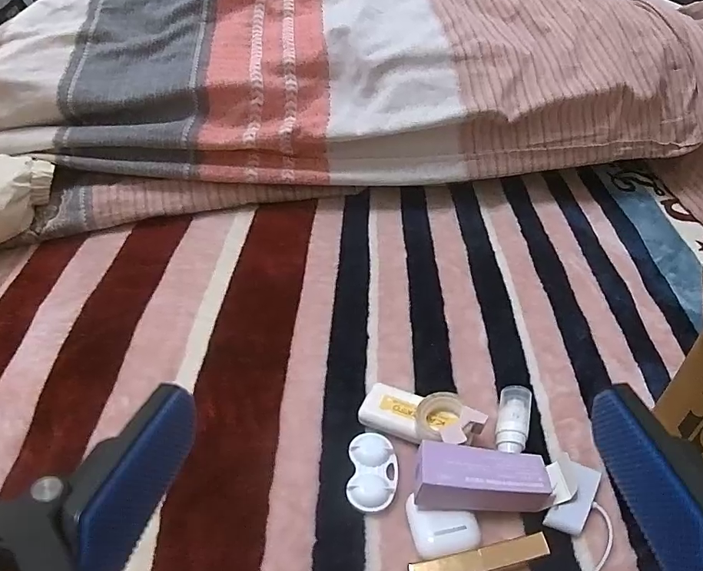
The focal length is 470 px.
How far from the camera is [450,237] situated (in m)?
0.522

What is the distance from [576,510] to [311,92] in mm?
511

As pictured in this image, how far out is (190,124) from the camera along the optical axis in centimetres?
51.3

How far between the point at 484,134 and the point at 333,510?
17.42 inches

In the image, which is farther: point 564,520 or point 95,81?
point 95,81

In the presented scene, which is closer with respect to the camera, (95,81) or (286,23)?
(95,81)

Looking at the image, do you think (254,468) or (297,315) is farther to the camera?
(297,315)

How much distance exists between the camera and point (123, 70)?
508mm

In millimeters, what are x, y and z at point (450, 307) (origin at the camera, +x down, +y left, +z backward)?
(21, -92, -434)

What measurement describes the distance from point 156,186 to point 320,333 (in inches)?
11.35

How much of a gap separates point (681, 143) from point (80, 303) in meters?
0.758

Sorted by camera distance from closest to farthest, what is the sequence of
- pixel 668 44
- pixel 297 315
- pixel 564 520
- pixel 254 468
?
1. pixel 564 520
2. pixel 254 468
3. pixel 297 315
4. pixel 668 44

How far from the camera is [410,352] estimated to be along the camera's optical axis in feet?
1.299

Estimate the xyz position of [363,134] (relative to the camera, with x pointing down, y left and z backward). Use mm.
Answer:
(-173, -12, -523)

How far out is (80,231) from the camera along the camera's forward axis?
1.672ft

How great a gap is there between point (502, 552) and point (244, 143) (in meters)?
0.478

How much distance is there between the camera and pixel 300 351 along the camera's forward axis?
39.6cm

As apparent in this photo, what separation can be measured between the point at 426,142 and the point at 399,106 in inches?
2.12

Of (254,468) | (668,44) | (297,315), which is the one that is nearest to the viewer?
(254,468)

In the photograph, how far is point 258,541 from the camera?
272 mm

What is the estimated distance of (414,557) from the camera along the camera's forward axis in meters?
0.264

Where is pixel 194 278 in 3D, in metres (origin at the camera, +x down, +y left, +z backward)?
(-0.005, 0.161, -0.466)

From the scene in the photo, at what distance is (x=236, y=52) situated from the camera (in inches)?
21.05
